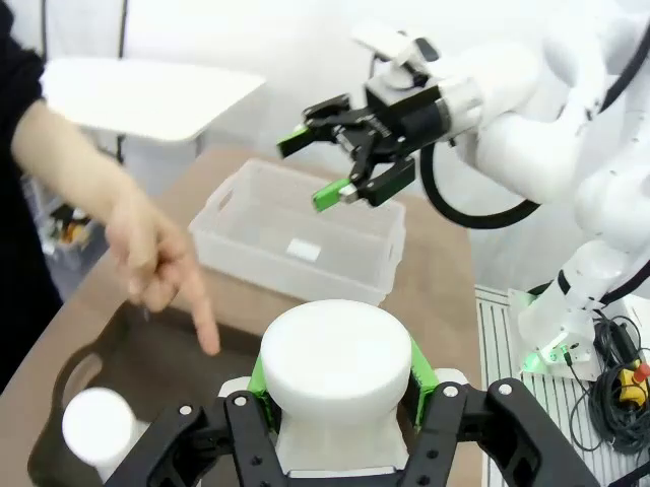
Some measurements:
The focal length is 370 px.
Looking through the camera, point (329, 328) is about 12.4 cm away.
Of point (115, 19) and point (432, 200), the one nearer the lens is point (432, 200).
Looking through the camera, point (296, 361) is about 11.0 cm away.
The z-distance from the camera to point (342, 345) is 11.6 cm.
Seen from the camera, point (635, 250) lies at a depth of 48.0 cm.
Point (468, 205) sits 144.9 cm from the camera.
Point (342, 345) and point (115, 19) sit about 194.5 cm from each other.
